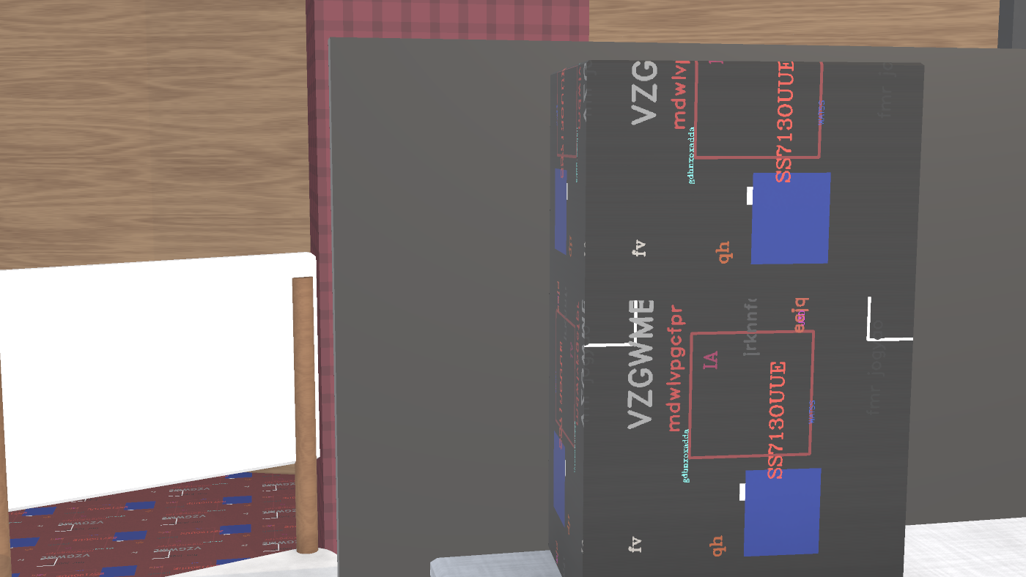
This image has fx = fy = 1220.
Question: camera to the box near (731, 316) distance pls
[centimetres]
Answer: 32.9 centimeters.

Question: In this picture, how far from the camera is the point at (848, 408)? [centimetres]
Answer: It's about 33.6 centimeters away.

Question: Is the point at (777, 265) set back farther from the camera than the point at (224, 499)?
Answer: no

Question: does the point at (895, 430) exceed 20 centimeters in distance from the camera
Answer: yes

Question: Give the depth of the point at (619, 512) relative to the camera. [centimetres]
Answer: Estimated at 33.2 centimeters.

